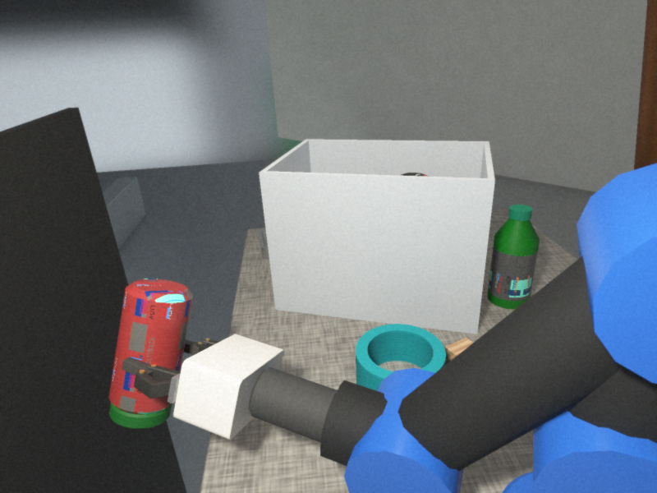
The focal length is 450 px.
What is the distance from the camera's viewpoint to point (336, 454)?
1.206 feet

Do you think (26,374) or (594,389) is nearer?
(594,389)

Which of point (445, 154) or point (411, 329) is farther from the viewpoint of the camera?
point (445, 154)

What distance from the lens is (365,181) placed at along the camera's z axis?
0.57 metres

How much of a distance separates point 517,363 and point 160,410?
0.34 metres

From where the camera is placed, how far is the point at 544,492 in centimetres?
27.6

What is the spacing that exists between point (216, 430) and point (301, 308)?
31.7 cm

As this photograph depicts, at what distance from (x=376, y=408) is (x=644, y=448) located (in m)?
0.18

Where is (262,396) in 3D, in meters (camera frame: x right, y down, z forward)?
(-0.058, 0.131, 0.393)

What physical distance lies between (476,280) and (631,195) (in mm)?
355

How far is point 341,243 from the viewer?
0.62 meters

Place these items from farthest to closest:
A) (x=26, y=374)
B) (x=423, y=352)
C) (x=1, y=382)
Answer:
(x=26, y=374), (x=1, y=382), (x=423, y=352)

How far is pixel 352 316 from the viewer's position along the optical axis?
2.184 feet

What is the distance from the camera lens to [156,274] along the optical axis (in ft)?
9.13

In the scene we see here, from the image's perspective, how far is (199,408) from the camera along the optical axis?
38.2 centimetres

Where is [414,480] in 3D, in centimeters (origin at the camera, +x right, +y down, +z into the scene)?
(6.3, 17.0, 32.8)

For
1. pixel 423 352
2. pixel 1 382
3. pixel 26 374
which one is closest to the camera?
pixel 423 352

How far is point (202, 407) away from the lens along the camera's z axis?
0.38 meters

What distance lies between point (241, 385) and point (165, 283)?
0.476 ft

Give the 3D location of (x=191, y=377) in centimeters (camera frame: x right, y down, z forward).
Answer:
(-11.6, 11.2, 38.3)

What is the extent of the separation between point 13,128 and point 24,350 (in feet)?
1.08

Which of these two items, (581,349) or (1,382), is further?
(1,382)

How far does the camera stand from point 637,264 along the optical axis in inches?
7.93
